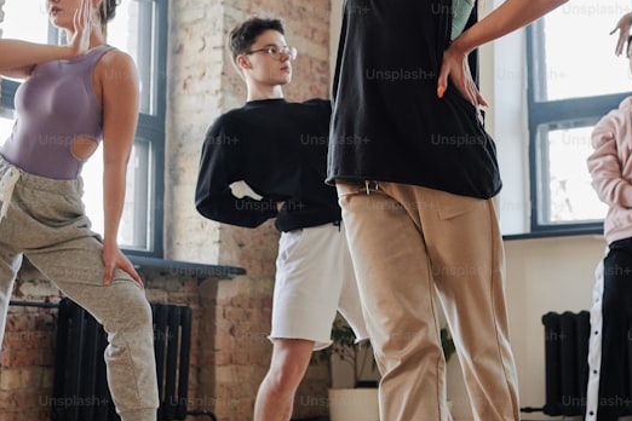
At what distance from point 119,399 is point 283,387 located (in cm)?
66

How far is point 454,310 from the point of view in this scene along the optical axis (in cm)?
205

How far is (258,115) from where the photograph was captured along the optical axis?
335cm

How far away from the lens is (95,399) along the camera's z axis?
4.80m

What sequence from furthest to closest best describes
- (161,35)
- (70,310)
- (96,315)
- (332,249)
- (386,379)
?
(161,35) → (70,310) → (332,249) → (96,315) → (386,379)

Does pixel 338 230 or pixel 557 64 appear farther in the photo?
pixel 557 64

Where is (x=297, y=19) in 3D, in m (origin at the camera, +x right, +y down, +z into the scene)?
(-0.10, -1.08, 6.44)

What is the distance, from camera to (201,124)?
581cm

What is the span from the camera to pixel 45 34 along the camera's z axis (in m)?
5.23

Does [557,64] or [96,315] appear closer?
[96,315]

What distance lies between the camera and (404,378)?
1.92m

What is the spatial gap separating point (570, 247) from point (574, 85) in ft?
3.56

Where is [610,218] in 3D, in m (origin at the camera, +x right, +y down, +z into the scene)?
(0.97, 0.03, 3.70)

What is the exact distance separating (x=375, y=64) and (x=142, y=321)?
1052mm

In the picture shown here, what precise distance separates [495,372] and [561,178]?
14.5 ft

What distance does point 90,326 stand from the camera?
15.6 ft

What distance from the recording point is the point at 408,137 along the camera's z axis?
1940mm

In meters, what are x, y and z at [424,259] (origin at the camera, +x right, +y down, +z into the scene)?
(0.19, 0.09, 1.99)

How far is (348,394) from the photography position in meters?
5.80

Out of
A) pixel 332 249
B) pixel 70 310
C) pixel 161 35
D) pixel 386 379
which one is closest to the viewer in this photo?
pixel 386 379

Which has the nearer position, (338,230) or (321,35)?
(338,230)

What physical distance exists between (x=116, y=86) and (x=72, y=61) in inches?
5.4

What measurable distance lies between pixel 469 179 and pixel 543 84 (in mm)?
4709
